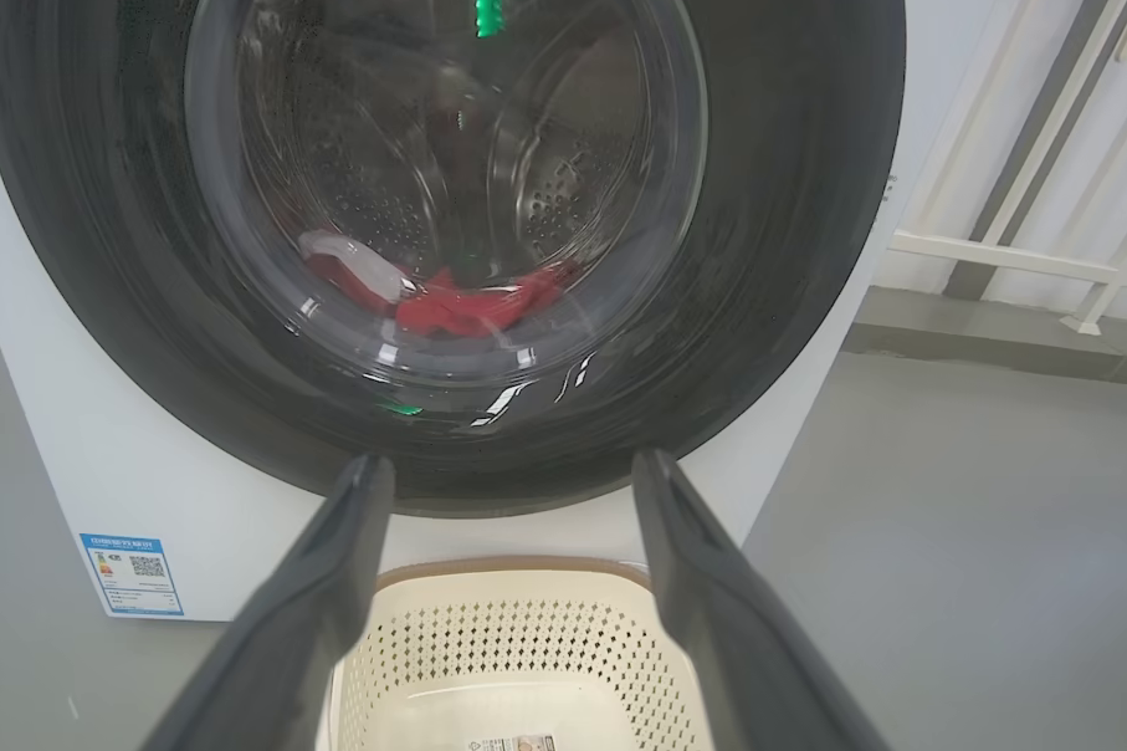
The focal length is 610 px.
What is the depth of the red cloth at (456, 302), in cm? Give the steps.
True size ≈ 12.2 cm
Endpoints: (398, 305), (557, 298)
Apparent size = √((557 − 398)² + (305 − 298)²) = 159 px
Depth = focal length × true size / apparent size = 610 × 12.2 / 159 = 46.8 cm
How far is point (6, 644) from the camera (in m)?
0.535
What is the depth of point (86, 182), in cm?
32.1
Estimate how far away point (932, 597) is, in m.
0.701
